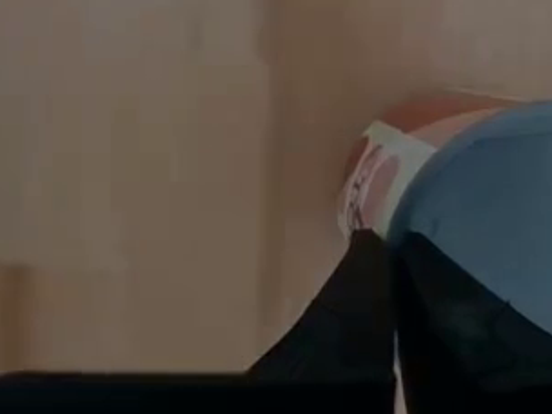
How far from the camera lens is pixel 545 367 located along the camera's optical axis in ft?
0.19

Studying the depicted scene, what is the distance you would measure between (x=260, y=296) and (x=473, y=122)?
0.09 metres

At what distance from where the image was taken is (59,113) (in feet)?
0.57

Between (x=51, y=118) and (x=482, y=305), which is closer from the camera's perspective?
(x=482, y=305)

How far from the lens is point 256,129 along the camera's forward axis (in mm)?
167

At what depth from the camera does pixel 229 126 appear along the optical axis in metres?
0.17

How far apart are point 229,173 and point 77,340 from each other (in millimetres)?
71

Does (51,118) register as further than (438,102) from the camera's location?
Yes

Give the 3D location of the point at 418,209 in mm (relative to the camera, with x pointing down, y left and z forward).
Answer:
(0, -27, 111)

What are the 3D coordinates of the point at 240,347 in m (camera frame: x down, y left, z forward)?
(0.042, 0.010, 0.183)

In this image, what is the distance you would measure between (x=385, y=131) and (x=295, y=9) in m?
0.04

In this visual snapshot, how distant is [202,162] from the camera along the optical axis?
171 mm

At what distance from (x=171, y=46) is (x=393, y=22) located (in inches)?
2.42

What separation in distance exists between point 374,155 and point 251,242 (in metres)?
0.05

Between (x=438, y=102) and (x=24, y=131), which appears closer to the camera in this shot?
(x=438, y=102)

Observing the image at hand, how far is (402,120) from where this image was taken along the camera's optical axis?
0.15 m

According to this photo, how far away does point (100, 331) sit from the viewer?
188mm

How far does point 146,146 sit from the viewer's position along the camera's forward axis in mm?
173

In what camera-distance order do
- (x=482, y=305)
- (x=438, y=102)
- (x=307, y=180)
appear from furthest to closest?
(x=307, y=180) → (x=438, y=102) → (x=482, y=305)

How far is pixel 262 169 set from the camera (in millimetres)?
169

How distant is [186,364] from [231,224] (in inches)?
1.84

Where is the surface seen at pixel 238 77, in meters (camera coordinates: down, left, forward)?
(-0.036, 0.010, 0.164)

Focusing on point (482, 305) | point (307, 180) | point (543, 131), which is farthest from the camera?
point (307, 180)
